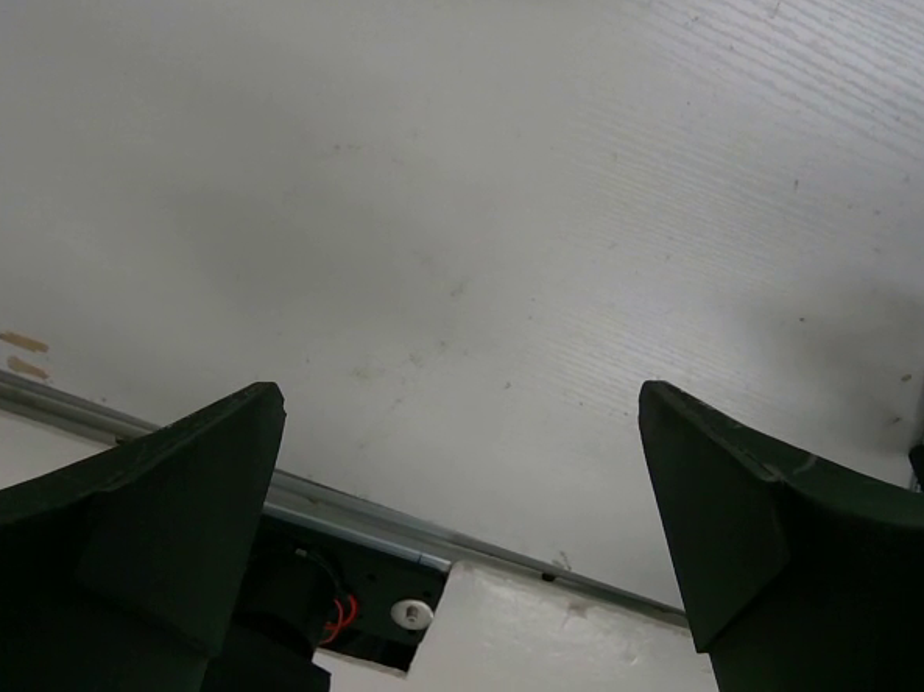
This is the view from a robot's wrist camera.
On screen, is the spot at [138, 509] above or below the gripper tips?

Below

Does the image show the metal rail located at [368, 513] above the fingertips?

No

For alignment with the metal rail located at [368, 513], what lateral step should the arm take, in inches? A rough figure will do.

Left 3 inches

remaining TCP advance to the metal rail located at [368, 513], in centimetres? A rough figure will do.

~8 centimetres

